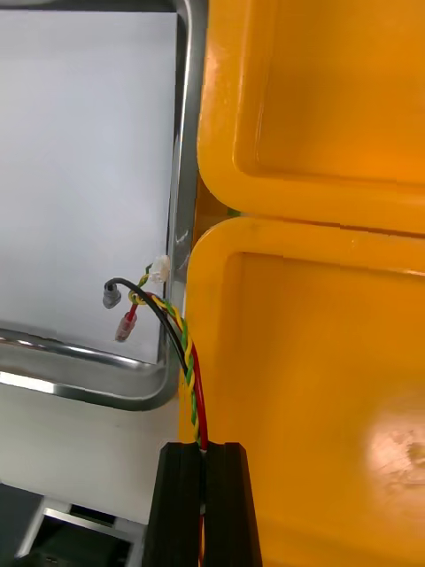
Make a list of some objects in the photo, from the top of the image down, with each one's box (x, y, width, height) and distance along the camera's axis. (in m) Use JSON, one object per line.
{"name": "yellow plastic tray", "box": [198, 0, 227, 233], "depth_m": 0.188}
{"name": "silver metal tray", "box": [0, 0, 207, 411], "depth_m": 0.249}
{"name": "white paper sheet", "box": [0, 12, 176, 349], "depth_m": 0.208}
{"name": "yellow plastic tray", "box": [187, 218, 238, 349], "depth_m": 0.226}

